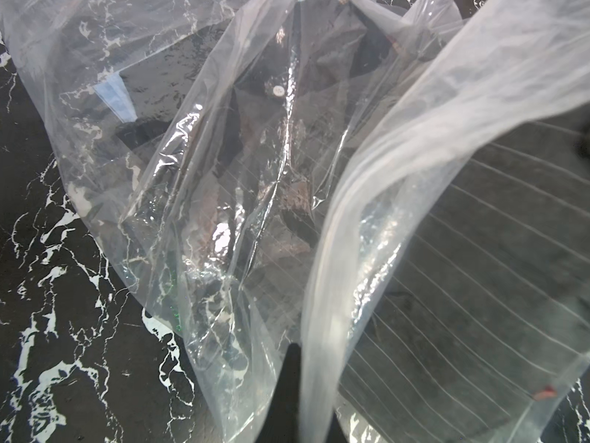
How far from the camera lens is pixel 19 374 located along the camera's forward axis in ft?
0.68

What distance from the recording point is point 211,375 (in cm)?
21.7

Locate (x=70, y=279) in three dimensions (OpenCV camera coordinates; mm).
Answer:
(-201, 48, 229)

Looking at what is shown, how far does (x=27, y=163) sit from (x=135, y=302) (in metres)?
0.18

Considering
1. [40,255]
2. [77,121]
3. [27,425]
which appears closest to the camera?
[27,425]

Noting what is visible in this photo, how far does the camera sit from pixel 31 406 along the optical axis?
0.20 meters

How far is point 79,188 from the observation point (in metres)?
0.25

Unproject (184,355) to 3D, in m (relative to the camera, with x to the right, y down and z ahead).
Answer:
(-0.096, 0.109, 0.221)

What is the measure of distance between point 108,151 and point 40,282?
126 mm

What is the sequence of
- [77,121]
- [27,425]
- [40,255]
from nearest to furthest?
[27,425]
[40,255]
[77,121]

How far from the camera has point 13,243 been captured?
0.765 feet

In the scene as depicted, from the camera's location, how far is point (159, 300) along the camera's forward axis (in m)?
0.23

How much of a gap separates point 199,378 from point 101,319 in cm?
9.8

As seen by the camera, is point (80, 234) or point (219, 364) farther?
point (80, 234)

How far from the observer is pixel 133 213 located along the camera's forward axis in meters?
0.24

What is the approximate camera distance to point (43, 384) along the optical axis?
20.6 centimetres

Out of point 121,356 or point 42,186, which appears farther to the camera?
point 42,186

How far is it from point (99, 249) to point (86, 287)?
32 millimetres

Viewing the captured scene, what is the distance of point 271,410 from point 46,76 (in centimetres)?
38.9

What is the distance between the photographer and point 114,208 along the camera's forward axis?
0.24 m

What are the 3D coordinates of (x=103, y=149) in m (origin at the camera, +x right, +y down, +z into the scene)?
(-0.194, -0.069, 0.257)

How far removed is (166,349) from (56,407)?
0.274 ft

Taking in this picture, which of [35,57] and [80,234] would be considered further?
[35,57]
